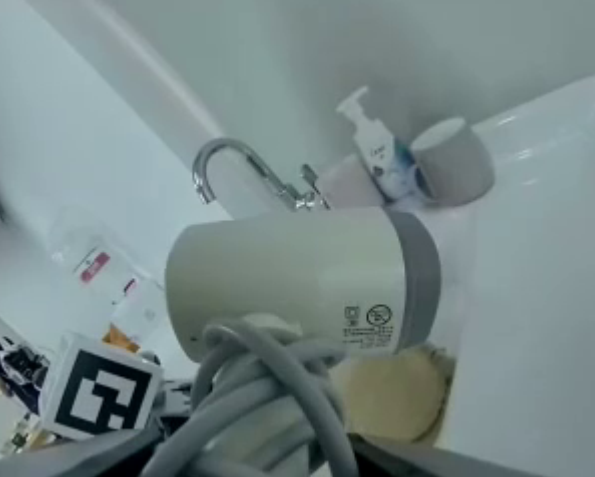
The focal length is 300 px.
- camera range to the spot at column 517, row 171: 364 mm.
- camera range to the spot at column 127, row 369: 157 mm.
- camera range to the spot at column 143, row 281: 1480 mm.
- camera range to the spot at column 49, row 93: 780 mm.
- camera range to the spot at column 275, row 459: 81 mm.
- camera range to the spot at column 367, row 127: 429 mm.
